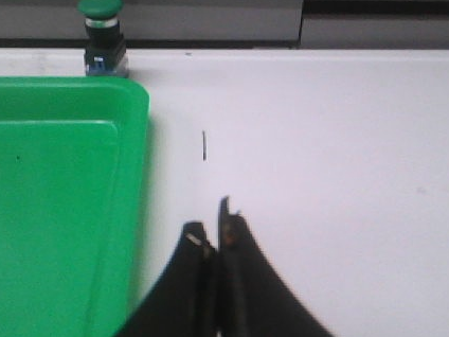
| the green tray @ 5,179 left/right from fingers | left 14.2 cm |
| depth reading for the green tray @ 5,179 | 35.9 cm |
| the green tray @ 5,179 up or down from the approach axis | down |
